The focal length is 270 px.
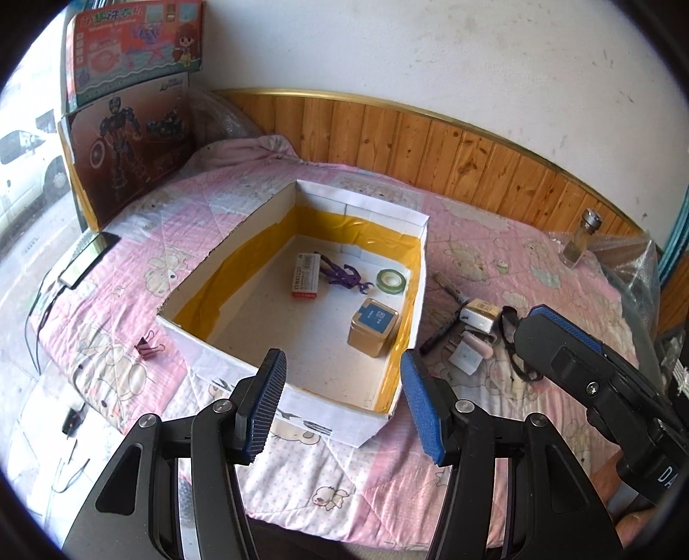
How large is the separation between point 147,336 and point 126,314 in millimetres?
72

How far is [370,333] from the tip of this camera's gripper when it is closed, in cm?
18.2

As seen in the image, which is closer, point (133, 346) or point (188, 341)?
point (188, 341)

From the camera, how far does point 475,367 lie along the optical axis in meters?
0.317

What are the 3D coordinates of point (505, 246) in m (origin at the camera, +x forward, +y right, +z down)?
(0.576, 0.417, -0.101)

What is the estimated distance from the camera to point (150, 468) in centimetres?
4.3

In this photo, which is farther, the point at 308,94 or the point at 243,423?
the point at 308,94

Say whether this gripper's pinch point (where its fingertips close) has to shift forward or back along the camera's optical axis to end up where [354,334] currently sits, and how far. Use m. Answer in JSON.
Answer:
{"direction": "forward", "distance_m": 0.193}

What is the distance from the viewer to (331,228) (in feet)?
1.453

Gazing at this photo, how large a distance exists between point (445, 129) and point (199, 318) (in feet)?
2.324

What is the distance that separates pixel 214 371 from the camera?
232 millimetres

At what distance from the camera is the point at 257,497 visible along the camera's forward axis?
0.653ft

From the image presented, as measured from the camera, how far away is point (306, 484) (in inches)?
8.46

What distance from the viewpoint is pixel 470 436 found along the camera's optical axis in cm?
6.1

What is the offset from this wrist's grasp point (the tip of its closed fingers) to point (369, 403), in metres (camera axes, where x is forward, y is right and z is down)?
(0.163, 0.034, 0.105)

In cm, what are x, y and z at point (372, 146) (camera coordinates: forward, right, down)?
(68.3, 8.9, -39.8)

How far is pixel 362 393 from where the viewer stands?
302mm

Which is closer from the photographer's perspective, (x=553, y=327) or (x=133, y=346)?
(x=553, y=327)

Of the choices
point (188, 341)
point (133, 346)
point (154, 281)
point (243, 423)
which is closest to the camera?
point (243, 423)

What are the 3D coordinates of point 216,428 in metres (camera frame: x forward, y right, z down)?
(0.064, -0.037, 0.042)

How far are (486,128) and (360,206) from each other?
1.624 ft

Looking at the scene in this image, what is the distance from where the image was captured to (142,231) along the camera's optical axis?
0.463 m

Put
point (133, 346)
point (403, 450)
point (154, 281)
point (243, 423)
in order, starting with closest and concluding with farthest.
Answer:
1. point (243, 423)
2. point (403, 450)
3. point (133, 346)
4. point (154, 281)

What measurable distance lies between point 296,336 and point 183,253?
0.917 ft

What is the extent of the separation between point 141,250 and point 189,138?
1.627 feet

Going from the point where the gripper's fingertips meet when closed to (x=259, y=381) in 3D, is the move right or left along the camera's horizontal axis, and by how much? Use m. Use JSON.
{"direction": "left", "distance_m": 0.030}

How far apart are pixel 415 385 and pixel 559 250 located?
0.853 metres
